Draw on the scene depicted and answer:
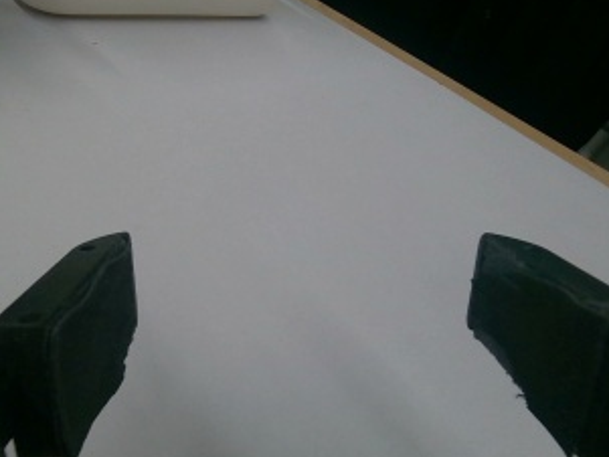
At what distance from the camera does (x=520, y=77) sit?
5.002ft

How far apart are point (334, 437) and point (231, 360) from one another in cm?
4.4

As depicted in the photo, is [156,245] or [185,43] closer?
[156,245]

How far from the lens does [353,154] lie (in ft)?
0.965

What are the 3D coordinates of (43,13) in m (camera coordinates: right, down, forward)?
(-0.196, -0.162, 0.311)

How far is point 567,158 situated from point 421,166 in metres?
0.240

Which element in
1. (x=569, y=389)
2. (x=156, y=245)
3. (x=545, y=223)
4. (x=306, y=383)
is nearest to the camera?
(x=569, y=389)

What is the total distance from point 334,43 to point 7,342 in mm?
447

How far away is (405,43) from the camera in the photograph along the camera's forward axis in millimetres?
1492

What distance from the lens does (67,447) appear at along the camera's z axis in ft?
0.206

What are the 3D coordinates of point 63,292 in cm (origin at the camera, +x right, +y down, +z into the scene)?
(-3.8, 1.0, 6.7)

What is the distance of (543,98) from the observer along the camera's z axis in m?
1.540

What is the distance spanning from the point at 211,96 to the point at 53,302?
0.831 feet

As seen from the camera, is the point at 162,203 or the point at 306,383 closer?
the point at 306,383

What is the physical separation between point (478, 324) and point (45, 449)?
3.34 inches

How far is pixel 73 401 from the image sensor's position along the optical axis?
0.064 meters

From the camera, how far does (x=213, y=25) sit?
39.1 centimetres

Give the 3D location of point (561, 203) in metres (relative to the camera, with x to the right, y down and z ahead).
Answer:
(0.185, -0.018, 0.336)

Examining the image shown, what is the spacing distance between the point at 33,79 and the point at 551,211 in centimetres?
34.7

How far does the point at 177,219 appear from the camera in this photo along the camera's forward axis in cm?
20.0

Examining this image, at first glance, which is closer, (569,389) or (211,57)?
(569,389)

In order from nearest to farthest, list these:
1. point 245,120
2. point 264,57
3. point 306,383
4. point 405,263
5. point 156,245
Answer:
1. point 306,383
2. point 156,245
3. point 405,263
4. point 245,120
5. point 264,57

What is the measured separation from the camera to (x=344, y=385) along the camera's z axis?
0.166 metres
